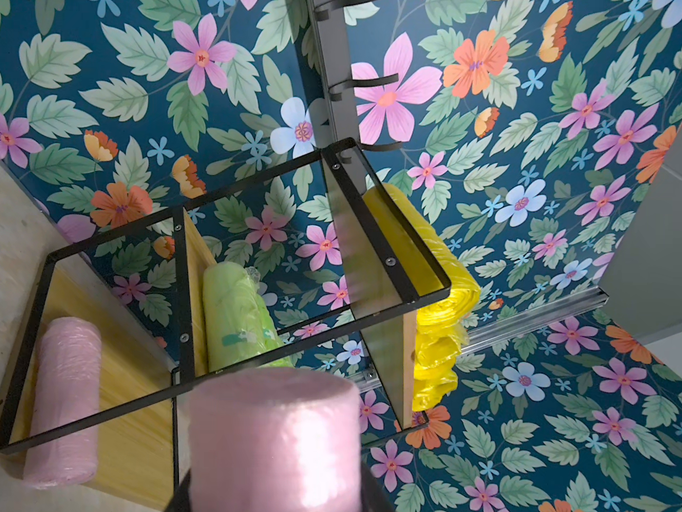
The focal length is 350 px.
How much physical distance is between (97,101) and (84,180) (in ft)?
0.324

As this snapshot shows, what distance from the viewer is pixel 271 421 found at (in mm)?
62

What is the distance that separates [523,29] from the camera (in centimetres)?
50.1

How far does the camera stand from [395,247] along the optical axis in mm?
312

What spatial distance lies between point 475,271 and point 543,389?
31.0 cm

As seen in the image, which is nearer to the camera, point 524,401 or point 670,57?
point 670,57

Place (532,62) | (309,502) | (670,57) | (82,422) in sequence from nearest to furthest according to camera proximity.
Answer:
(309,502) → (82,422) → (532,62) → (670,57)

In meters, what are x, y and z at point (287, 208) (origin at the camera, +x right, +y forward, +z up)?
(-0.088, 0.556, 0.068)

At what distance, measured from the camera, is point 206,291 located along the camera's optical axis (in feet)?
1.056

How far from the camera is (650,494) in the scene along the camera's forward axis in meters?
0.700

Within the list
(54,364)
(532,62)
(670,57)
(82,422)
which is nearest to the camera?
(82,422)

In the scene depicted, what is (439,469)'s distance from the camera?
769mm

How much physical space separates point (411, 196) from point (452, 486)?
561mm

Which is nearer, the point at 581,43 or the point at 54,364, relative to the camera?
the point at 54,364

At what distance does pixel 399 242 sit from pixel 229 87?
0.282 m

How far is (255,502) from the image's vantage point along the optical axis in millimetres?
61

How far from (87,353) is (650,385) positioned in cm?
103.4

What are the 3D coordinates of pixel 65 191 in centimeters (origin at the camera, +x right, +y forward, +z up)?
(-35.8, 41.3, 7.9)

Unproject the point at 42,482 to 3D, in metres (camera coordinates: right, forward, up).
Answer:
(-0.238, 0.238, -0.170)

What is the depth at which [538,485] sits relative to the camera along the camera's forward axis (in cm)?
73.1

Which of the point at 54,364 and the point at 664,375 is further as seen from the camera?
the point at 664,375

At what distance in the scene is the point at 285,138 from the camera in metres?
0.487

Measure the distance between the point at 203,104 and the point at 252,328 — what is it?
0.281 metres
